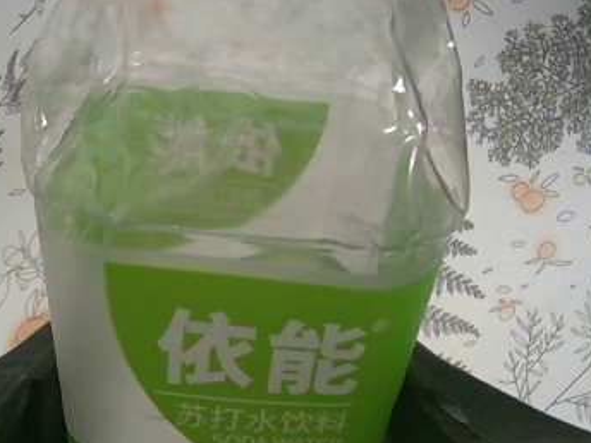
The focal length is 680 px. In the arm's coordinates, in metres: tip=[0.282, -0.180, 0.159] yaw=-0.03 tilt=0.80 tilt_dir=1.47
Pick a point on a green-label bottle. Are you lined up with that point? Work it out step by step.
Green-label bottle: at (244, 248)
Spot straight below the gripper: (225, 316)
Error right in the picture ≈ -0.002 m
Error up in the picture ≈ 0.022 m
Picture right, in the arm's axes = (cos(yaw), sin(yaw)) = (cos(-0.03), sin(-0.03)) = (1.000, -0.030)
Picture up, in the arm's axes = (-sin(yaw), cos(yaw)) = (0.030, 1.000)
Move = error right · picture right + error up · picture up = -0.002 · (1.000, -0.030) + 0.022 · (0.030, 1.000) = (-0.001, 0.022) m
New position = tip + move = (0.282, -0.180) + (-0.001, 0.022) = (0.281, -0.158) m
Length of the move = √((-0.001)² + 0.022²) = 0.022 m
Lined up (within 0.02 m)? 0.022 ≥ 0.02, so no
